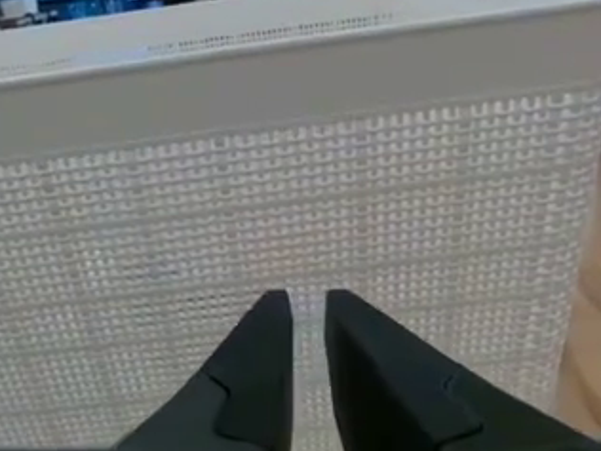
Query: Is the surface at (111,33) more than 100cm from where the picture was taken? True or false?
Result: false
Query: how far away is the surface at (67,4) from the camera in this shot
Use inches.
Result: approximately 195.7in
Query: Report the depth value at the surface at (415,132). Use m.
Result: approximately 0.187m
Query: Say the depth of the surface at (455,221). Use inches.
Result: approximately 8.0in
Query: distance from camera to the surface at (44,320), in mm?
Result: approximately 203mm
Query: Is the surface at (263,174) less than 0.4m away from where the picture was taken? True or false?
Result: true
